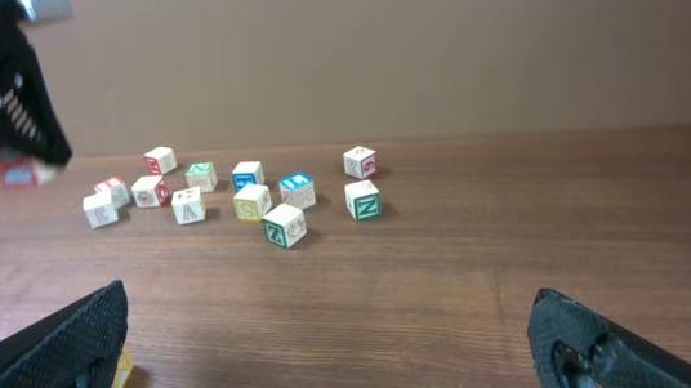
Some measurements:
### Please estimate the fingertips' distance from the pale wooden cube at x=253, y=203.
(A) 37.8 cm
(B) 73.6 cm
(A)

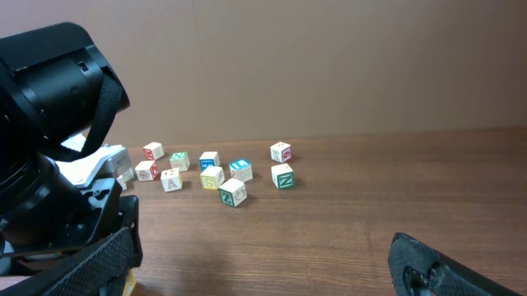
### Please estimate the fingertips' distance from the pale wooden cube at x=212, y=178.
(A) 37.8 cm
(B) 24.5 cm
(A)

